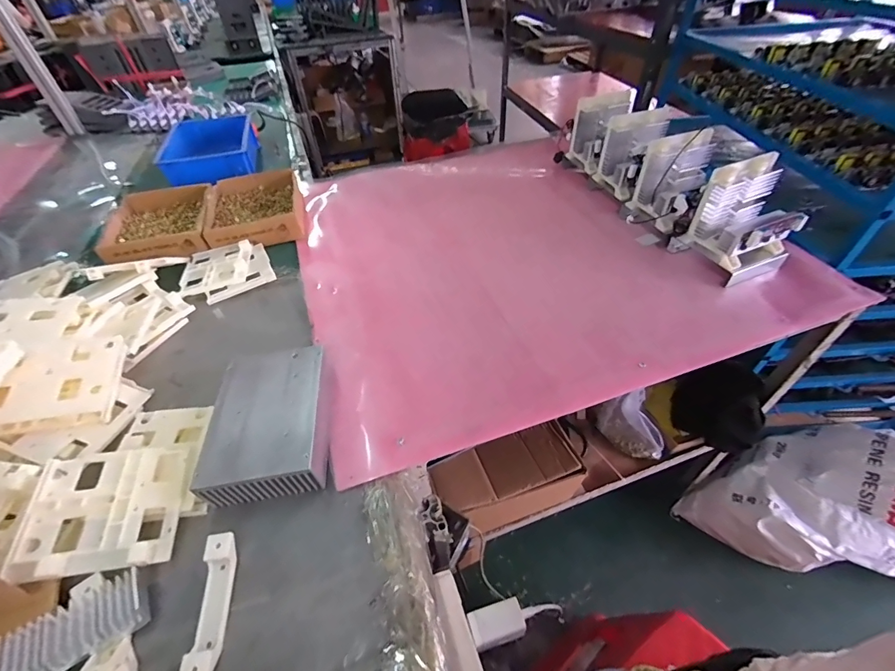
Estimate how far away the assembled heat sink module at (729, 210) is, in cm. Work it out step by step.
Endpoints: (777, 153), (711, 260)
Physical size ≈ 20.0 cm
Size in the image = √((777 − 711)² + (260 − 153)²) = 126 px
Focal length ≈ 390 px
Distance from the camera = focal length × physical size / size in the image = 390 × 20.0 / 126 = 61.9 cm
